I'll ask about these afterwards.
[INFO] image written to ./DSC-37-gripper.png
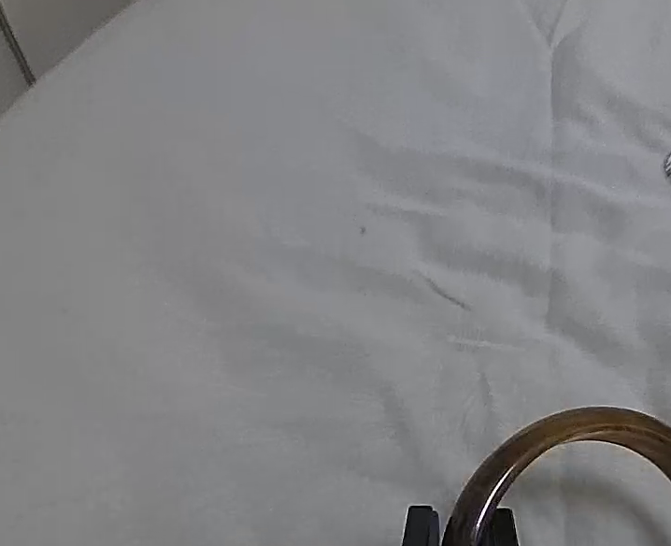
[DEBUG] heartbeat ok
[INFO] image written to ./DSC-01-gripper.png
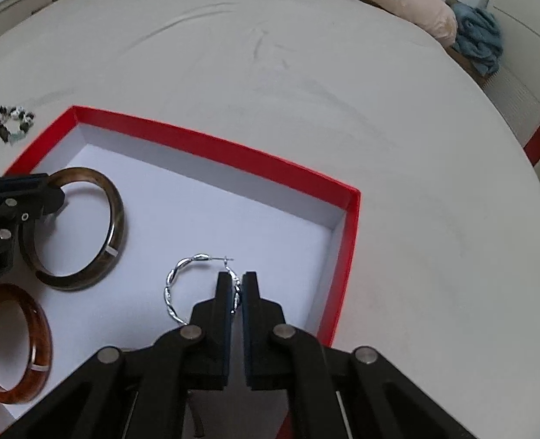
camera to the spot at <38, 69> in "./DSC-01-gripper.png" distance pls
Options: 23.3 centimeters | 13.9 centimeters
23.3 centimeters

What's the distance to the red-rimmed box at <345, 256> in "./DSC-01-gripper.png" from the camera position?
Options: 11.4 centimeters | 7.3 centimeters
11.4 centimeters

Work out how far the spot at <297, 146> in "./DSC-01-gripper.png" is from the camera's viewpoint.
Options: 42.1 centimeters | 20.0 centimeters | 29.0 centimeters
20.0 centimeters

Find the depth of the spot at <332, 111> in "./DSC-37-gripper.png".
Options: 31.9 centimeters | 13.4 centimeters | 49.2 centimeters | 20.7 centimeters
31.9 centimeters

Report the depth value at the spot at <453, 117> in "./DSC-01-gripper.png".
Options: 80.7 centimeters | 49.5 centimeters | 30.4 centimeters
30.4 centimeters

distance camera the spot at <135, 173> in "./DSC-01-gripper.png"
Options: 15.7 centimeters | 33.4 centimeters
15.7 centimeters

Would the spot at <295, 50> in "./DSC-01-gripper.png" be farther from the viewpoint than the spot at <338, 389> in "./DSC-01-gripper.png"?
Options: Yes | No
Yes

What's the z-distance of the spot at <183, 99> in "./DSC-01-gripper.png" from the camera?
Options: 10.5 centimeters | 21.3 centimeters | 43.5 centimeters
21.3 centimeters

